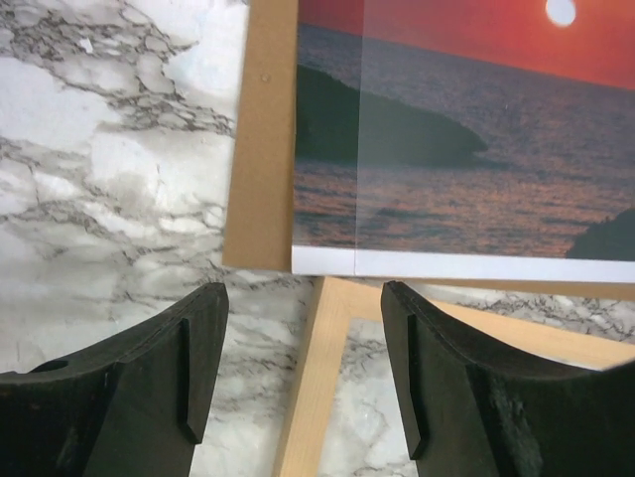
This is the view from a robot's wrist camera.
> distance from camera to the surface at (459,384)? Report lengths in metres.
0.071
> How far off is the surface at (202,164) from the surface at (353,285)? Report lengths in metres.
0.111
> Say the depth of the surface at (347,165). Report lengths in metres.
0.239
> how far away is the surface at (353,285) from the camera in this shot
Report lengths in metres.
0.223
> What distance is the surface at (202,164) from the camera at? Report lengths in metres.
0.223
